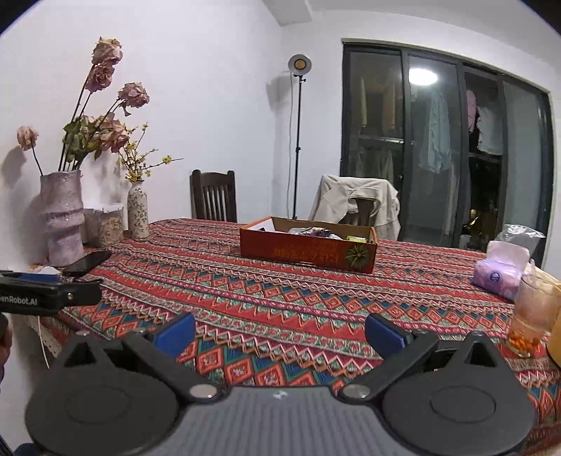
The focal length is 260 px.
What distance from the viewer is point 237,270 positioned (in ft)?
1.811

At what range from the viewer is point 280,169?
7.314 ft

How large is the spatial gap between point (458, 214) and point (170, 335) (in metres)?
2.488

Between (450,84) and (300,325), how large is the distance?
2699 millimetres

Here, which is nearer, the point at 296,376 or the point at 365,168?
the point at 296,376

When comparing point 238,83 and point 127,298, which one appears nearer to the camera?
point 127,298

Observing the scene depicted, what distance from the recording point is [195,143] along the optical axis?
1173 mm

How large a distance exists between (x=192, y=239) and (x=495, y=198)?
162.08 inches

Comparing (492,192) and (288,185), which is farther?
(492,192)

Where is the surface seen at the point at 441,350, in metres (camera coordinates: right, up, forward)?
(0.057, -0.035, 0.075)

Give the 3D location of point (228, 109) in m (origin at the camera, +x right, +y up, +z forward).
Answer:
(-0.326, 0.874, 1.395)

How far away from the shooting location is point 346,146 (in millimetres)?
2092

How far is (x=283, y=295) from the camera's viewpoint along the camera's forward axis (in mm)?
450

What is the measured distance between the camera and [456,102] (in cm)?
179.7

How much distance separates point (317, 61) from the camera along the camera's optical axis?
1868mm

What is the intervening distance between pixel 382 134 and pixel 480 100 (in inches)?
56.27

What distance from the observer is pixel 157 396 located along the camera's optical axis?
0.049 m

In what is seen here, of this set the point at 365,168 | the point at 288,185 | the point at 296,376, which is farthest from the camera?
the point at 365,168

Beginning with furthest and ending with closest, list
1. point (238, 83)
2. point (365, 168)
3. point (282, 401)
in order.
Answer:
point (365, 168) → point (238, 83) → point (282, 401)

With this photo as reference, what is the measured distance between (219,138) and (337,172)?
1137 millimetres

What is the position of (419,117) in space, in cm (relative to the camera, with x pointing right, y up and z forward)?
(138.9, 136.7, 209.8)

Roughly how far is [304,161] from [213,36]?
4.237ft

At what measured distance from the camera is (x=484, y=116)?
201.2cm
